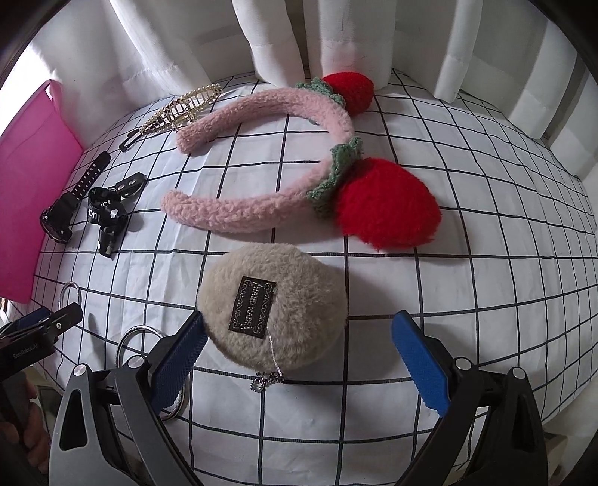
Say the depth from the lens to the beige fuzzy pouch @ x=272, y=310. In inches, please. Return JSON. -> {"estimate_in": 3.6}
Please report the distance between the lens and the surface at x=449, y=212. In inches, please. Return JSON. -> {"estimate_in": 5.9}
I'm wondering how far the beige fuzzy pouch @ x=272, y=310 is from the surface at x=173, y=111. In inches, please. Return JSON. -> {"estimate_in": 11.0}
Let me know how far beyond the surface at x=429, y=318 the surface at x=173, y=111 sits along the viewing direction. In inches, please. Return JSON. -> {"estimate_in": 3.6}
